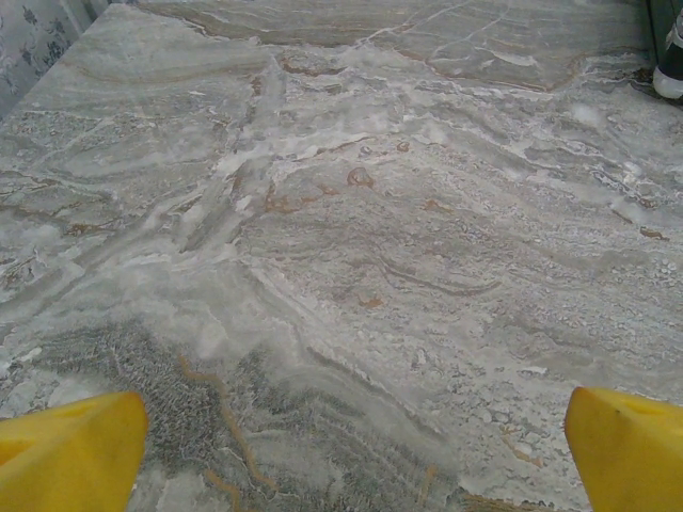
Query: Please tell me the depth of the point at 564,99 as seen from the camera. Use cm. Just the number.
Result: 25.2
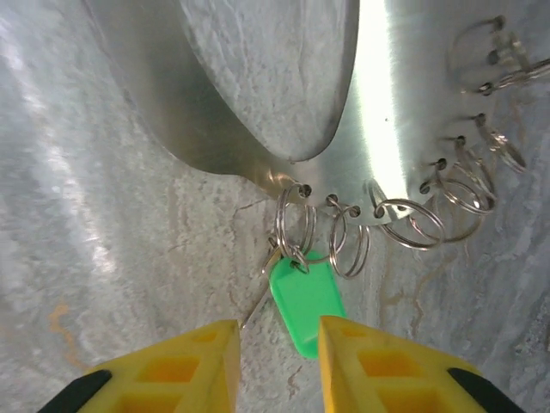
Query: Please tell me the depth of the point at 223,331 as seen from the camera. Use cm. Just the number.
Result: 8.1
